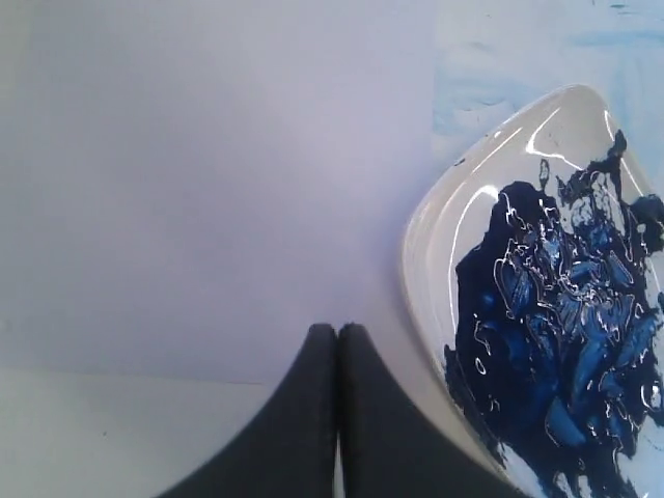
Query: What distance separates pixel column 584, row 459 from the camera?
1) 301.1 cm
2) 137.8 cm
3) 28.8 cm
4) 63.0 cm
Result: 3
Query: Tell me the distance between the camera and pixel column 437, row 60.
1) 68.6 cm
2) 32.4 cm
Result: 2
Query: Pixel column 404, row 63 or pixel column 75, row 233, farther from camera?
1) pixel column 404, row 63
2) pixel column 75, row 233
Result: 1
